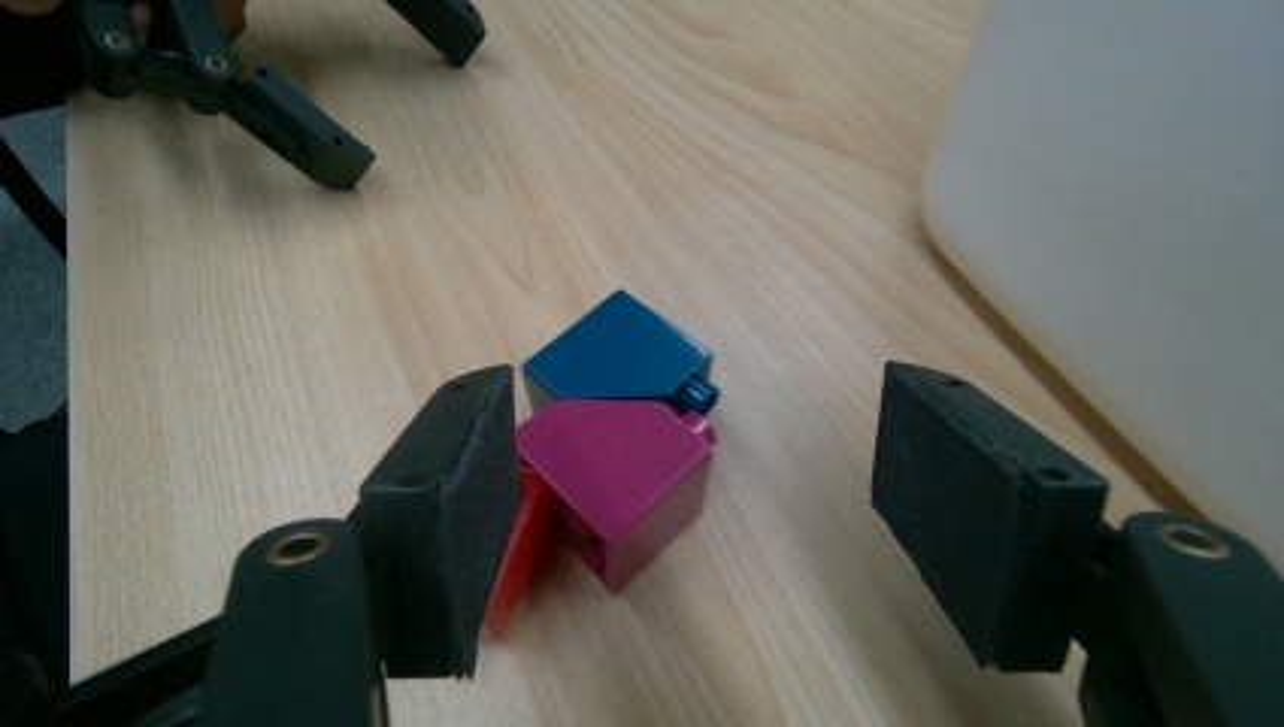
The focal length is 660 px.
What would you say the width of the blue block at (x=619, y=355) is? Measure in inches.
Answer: about 1.4 in
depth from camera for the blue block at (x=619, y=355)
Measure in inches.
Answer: about 5.7 in
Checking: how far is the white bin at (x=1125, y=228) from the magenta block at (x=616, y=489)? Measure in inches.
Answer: about 4.7 in
